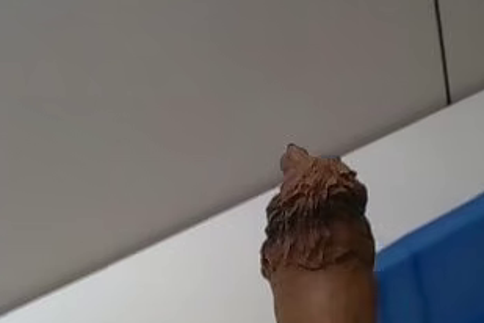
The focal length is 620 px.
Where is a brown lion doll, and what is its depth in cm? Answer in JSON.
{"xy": [317, 256], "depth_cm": 17.2}
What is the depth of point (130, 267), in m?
0.459
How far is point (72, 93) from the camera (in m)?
0.431
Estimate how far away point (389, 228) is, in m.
0.436
